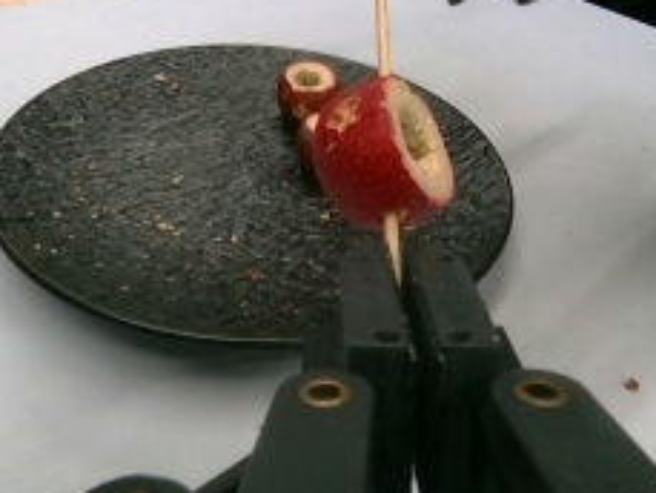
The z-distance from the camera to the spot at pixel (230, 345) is 18.2 centimetres.
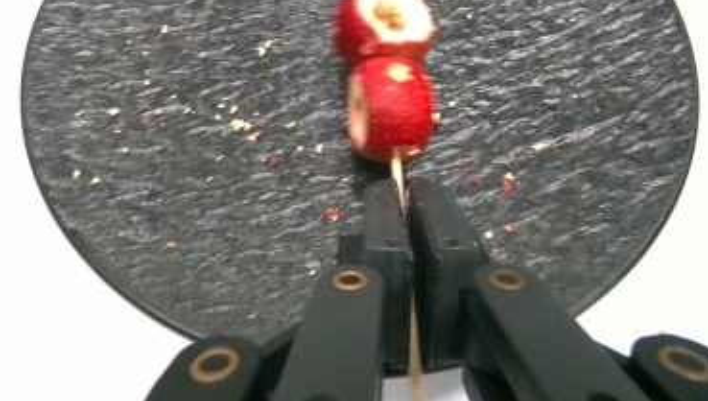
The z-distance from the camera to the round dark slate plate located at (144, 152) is 12.3 centimetres.
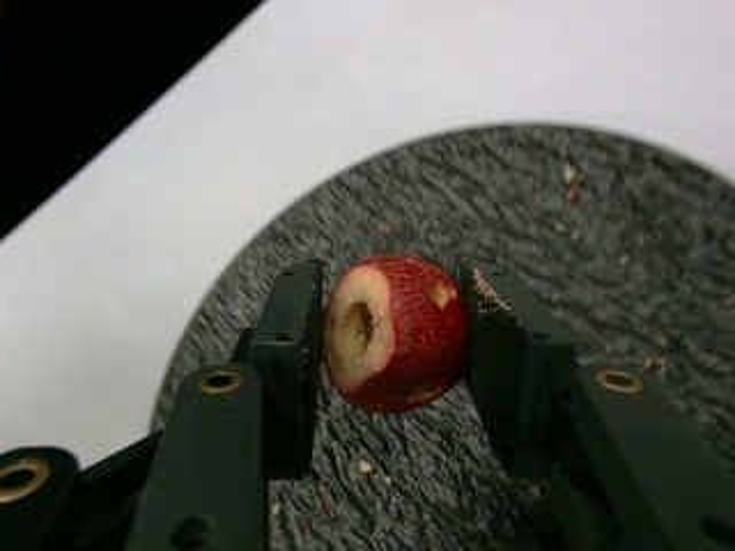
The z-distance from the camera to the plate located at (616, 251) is 15.7 centimetres.
